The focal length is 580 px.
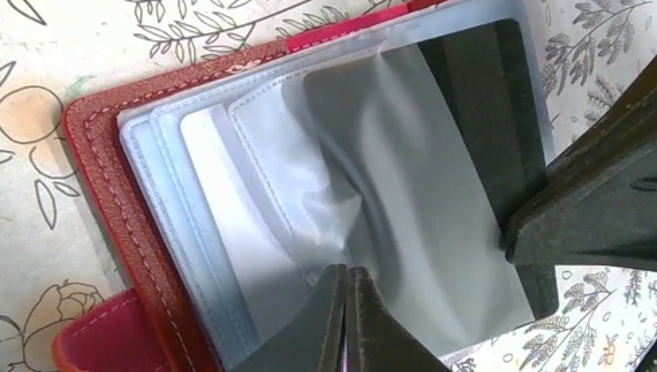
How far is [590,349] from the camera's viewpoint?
235mm

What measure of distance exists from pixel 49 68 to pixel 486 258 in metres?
0.112

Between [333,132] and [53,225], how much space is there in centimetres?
6.4

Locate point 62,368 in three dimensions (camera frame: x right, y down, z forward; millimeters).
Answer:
(-53, 36, 116)

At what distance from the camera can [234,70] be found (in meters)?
0.138

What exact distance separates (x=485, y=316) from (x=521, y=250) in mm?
22

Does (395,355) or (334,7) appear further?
(334,7)

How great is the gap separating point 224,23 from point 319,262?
6.3 centimetres

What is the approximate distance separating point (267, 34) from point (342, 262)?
6.2 cm

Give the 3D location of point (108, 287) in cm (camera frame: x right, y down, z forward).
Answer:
(-4.7, 2.2, 12.6)

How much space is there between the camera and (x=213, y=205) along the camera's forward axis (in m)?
0.129

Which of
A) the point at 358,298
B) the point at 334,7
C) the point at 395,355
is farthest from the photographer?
the point at 334,7

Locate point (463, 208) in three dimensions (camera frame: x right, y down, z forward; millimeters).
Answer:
(35, 6, 146)

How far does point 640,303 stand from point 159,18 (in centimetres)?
24.4

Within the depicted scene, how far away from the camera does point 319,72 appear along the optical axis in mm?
137

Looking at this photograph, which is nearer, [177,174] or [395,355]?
[395,355]

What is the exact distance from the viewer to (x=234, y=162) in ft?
0.430

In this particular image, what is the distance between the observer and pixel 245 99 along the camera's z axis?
13.2 cm

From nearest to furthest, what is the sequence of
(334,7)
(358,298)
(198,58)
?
1. (358,298)
2. (198,58)
3. (334,7)

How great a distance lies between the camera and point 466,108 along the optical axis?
0.470ft

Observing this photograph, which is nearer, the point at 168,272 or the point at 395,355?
the point at 395,355

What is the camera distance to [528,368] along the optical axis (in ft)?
0.691

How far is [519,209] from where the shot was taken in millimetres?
149
